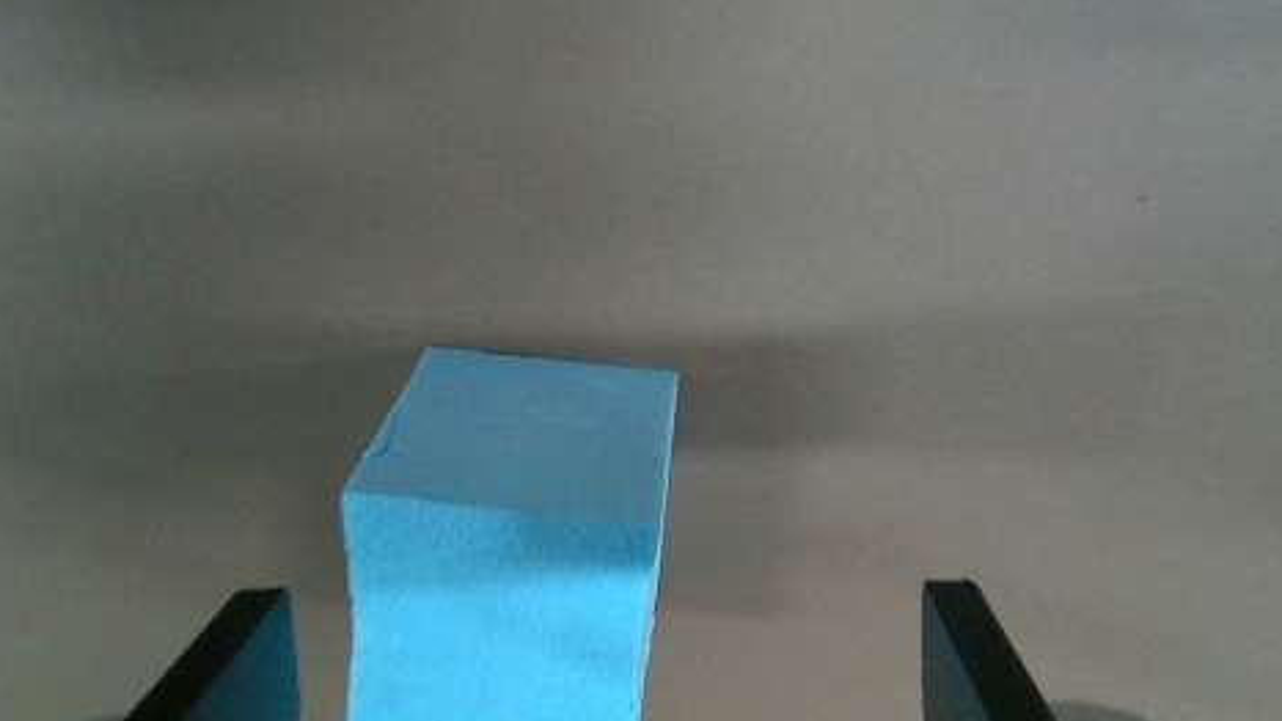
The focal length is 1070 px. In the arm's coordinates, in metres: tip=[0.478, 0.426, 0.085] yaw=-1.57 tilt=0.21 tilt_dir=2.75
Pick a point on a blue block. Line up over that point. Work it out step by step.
Blue block: at (504, 502)
Going straight down, the gripper lands at: (633, 493)
Gap right in the image: about -0.022 m
Gap up in the image: about 0.001 m
Image right, in the arm's axes = (cos(yaw), sin(yaw)) = (cos(-1.57), sin(-1.57)) = (0.001, -1.000)
Image up, in the arm's axes = (-sin(yaw), cos(yaw)) = (1.000, 0.001)
Move = gap right * image right + gap up * image up = -0.022 * (0.001, -1.000) + 0.001 * (1.000, 0.001) = (0.001, 0.022) m
Goal = tip + move = (0.478, 0.426) + (0.001, 0.022) = (0.479, 0.448) m
Length of the move = sqrt(0.001^2 + 0.022^2) = 0.022 m
Lined up already (within 0.02 m)? 0.022 >= 0.02, so no
